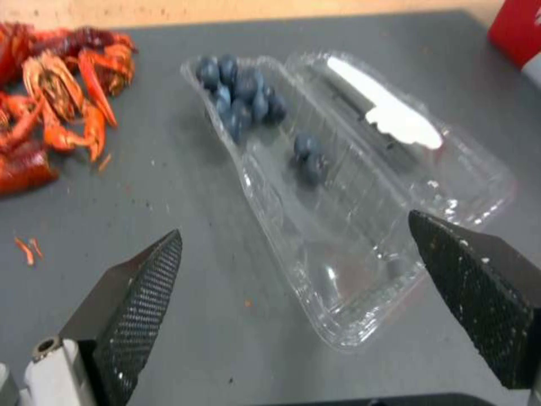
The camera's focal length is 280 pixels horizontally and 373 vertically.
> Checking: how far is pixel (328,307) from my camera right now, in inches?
~6.8 in
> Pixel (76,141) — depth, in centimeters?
~21.0 cm
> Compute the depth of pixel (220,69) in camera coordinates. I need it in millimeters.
~224 mm
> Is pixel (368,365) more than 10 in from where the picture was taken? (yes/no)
no
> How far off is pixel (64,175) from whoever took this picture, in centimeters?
~21.3 cm
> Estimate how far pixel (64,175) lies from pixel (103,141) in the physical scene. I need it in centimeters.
~3.7 cm
